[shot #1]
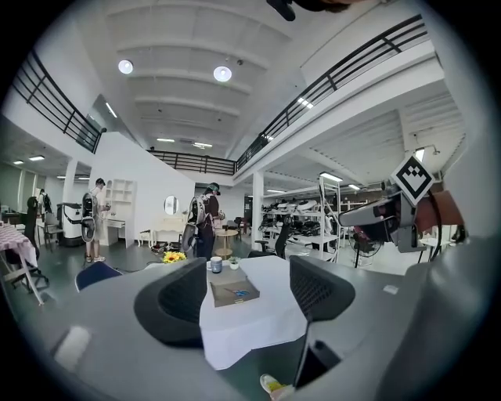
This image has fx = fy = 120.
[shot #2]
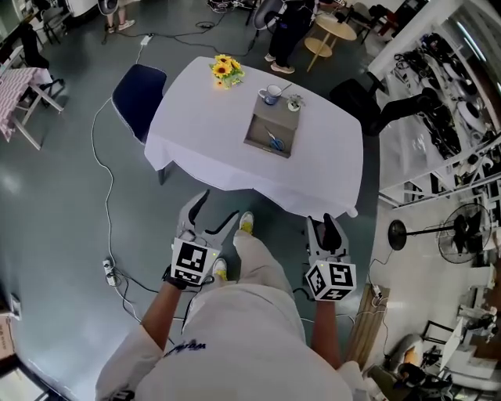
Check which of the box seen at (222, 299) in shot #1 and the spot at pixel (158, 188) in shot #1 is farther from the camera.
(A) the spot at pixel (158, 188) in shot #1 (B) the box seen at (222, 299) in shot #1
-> A
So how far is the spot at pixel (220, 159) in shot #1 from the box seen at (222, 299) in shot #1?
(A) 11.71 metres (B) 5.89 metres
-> B
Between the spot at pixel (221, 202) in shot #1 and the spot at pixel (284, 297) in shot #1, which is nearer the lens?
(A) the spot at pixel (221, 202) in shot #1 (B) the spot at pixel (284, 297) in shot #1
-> B
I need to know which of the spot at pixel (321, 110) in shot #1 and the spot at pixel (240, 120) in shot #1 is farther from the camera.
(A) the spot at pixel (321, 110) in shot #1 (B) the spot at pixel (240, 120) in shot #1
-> B
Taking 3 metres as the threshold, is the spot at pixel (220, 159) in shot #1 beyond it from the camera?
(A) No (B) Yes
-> B
